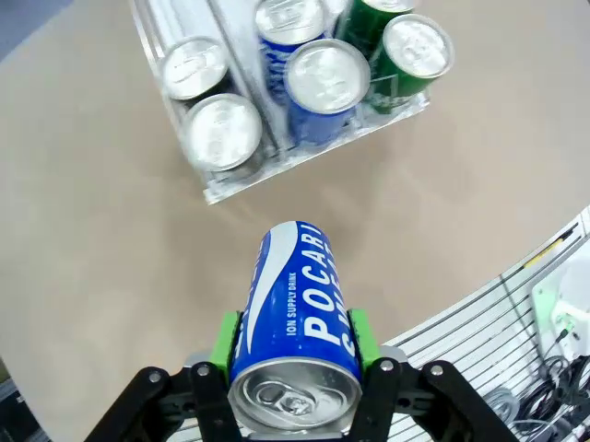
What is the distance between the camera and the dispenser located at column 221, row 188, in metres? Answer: 0.322
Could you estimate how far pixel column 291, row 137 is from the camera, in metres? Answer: 0.317
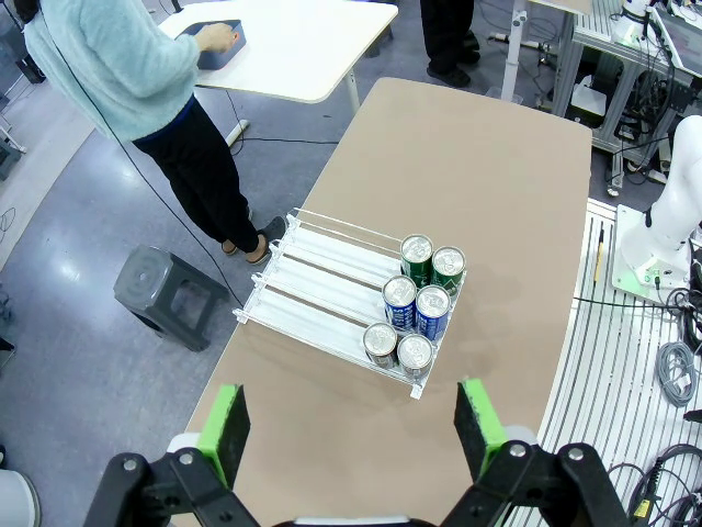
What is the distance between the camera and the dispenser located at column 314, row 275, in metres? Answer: 0.771
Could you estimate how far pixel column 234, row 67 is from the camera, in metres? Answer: 1.174
